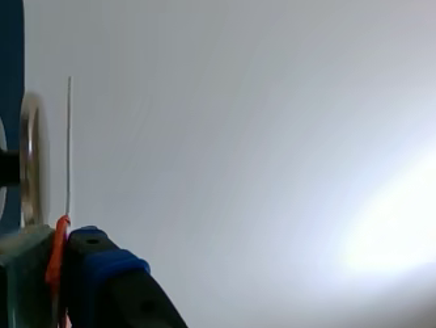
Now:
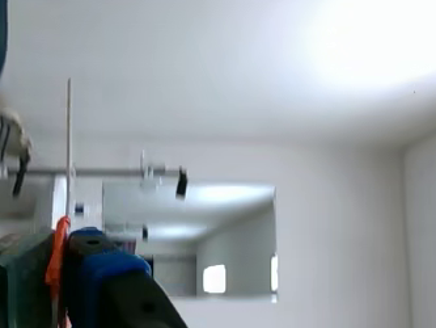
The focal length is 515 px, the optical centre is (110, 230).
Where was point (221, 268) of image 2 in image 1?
out of view
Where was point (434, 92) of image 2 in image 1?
[418, 298]
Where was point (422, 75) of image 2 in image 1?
[404, 282]
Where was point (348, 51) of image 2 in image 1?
[331, 262]
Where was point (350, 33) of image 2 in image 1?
[330, 246]
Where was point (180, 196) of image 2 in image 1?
out of view
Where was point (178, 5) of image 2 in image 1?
[172, 224]
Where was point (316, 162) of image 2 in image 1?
out of view
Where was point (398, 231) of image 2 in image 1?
out of view
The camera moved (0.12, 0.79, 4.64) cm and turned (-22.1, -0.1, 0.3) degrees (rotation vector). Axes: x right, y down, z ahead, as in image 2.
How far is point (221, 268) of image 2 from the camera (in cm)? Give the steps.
In image 1: out of view, so can't triangulate
Estimated depth ~ 294.3 cm
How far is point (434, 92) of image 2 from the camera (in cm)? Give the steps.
In image 1: (418, 298)
Lens distortion: too large to triangulate
Estimated depth ~ 191.7 cm
